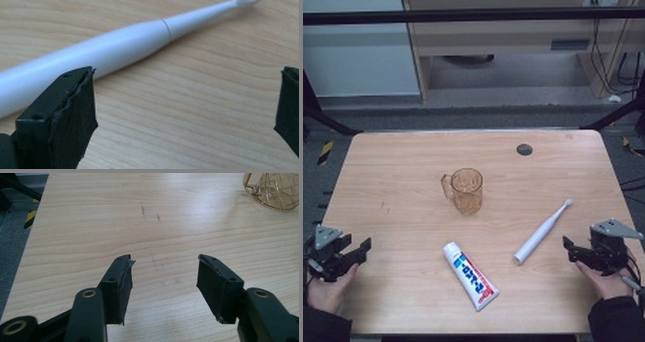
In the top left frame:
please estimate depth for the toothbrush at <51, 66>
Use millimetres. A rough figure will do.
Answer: 167
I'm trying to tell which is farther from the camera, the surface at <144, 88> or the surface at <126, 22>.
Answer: surface at <126, 22>
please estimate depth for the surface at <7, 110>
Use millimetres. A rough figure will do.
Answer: 165
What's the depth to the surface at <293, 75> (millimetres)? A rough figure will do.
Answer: 87
